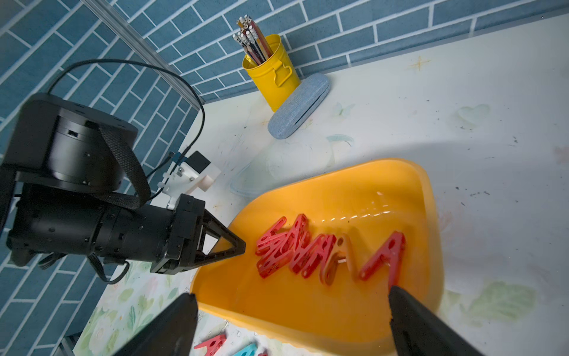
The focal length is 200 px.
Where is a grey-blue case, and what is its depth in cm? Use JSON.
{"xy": [299, 108], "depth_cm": 40.7}
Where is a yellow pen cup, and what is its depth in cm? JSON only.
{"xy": [273, 77], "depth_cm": 40.3}
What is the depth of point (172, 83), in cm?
67.4
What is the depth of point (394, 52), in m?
0.42
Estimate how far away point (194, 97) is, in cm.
72.2
